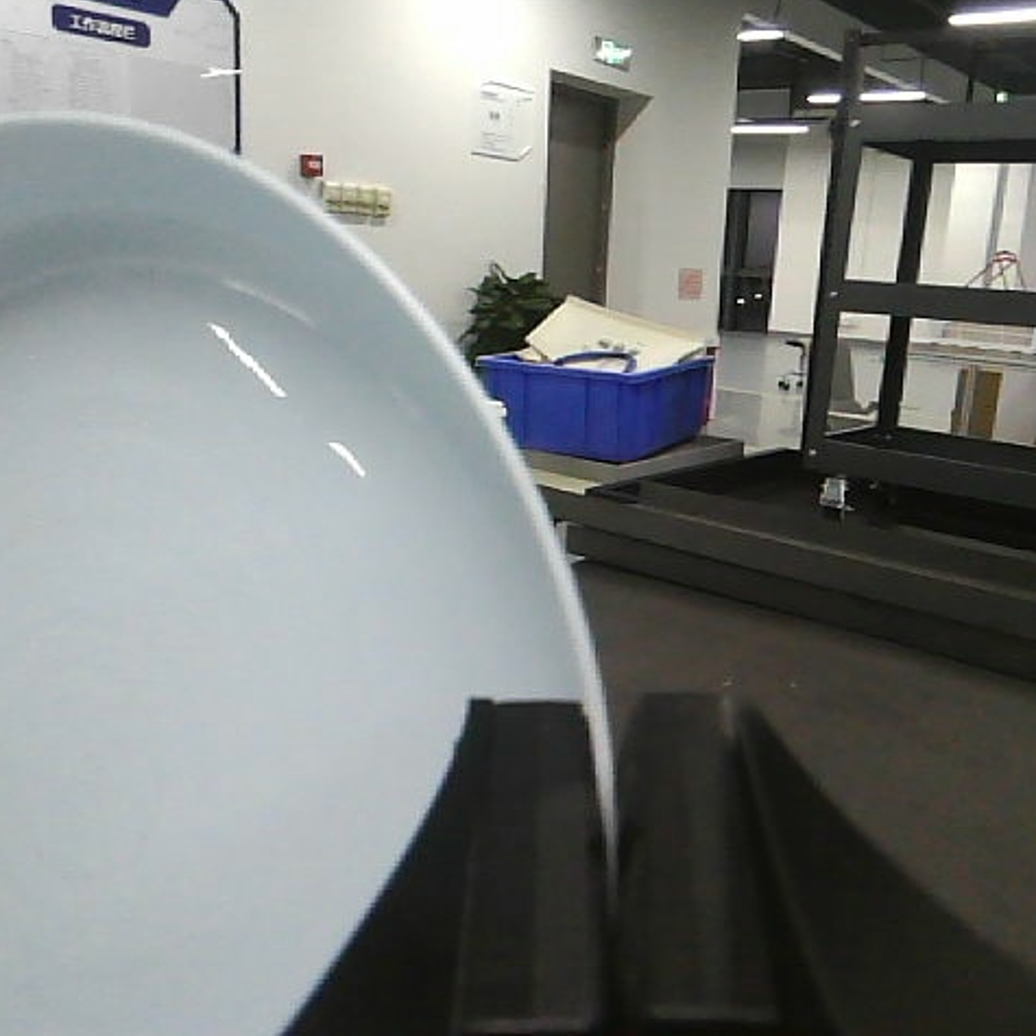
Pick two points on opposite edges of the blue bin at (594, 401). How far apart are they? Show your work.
Real size ≈ 15.4 cm
Edge pixels: (593, 458), (595, 369)
Size in pixels = √((595 - 593)² + (458 - 369)²) = 89 px
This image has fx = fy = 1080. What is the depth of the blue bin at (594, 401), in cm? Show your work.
Depth = focal length × real size / size in pixels = 1080 × 15.4 / 89 = 186.9 cm
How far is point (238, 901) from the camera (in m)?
0.155
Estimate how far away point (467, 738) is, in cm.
10.2
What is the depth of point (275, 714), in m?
0.161
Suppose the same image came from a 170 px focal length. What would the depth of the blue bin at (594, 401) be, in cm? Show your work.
Depth = focal length × real size / size in pixels = 170 × 15.4 / 89 = 29.4 cm
